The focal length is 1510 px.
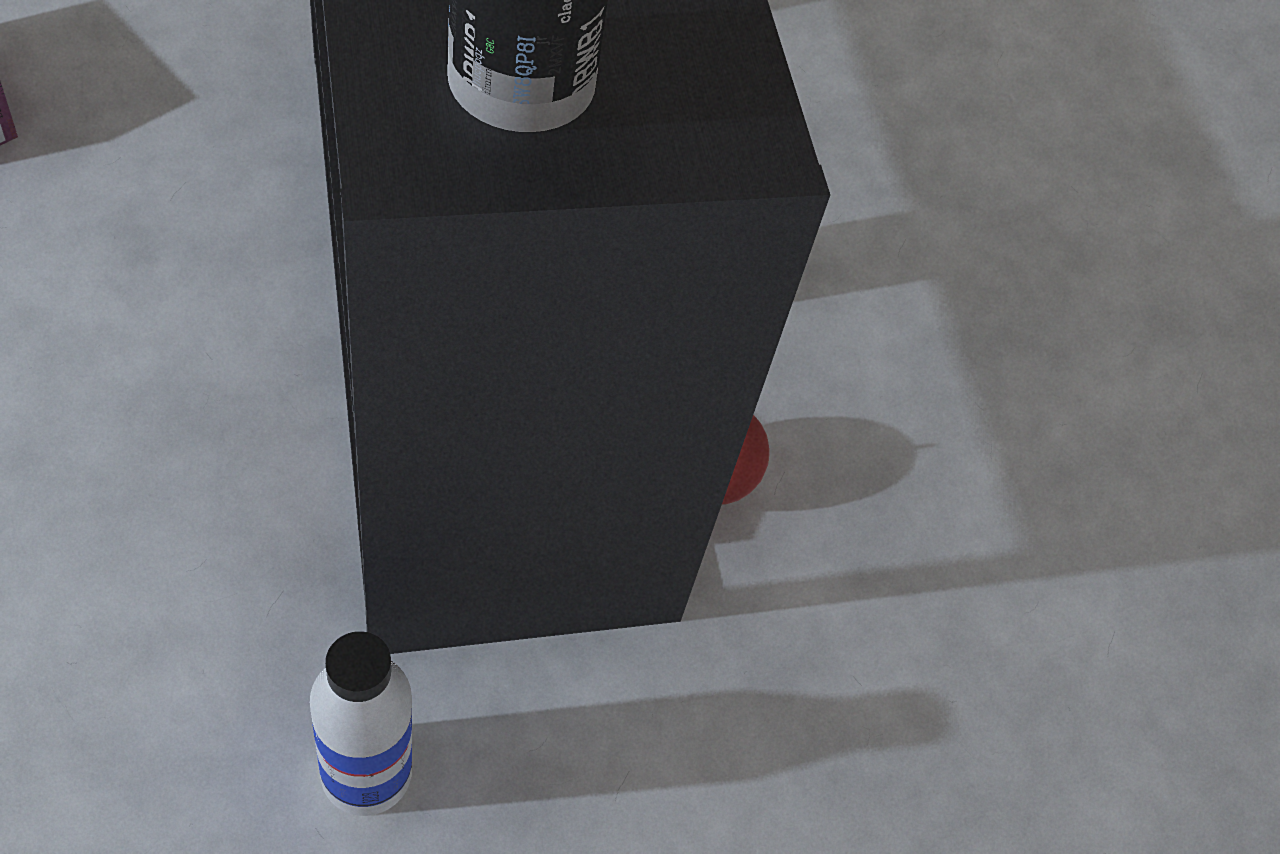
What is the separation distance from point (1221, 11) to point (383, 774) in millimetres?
949

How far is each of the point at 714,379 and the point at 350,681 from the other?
0.712 feet

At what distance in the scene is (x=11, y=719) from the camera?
2.673 ft

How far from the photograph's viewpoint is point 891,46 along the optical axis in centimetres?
118.7

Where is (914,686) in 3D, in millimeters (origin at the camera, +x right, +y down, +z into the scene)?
(163, 154, 893)

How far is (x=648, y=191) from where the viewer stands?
565mm

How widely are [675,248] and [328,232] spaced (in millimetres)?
490

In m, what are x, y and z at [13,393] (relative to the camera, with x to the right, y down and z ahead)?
(-0.383, -0.020, 0.922)

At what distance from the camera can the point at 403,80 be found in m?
0.580

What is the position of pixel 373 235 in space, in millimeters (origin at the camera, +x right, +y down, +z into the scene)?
(-97, -70, 548)

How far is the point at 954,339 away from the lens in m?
1.038

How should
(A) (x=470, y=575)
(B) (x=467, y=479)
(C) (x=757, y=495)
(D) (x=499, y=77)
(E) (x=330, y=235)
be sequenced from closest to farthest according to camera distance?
(D) (x=499, y=77), (B) (x=467, y=479), (A) (x=470, y=575), (C) (x=757, y=495), (E) (x=330, y=235)

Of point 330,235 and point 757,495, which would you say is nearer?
point 757,495

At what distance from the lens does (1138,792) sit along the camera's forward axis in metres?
0.875

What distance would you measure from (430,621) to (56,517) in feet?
0.775

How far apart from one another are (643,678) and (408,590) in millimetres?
158

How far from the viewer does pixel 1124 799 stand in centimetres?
87.2

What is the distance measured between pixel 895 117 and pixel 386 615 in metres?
0.575

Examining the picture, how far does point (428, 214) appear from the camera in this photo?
0.546m

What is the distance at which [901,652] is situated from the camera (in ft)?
2.967

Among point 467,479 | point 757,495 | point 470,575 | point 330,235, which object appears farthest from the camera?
point 330,235

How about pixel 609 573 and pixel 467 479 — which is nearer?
pixel 467 479
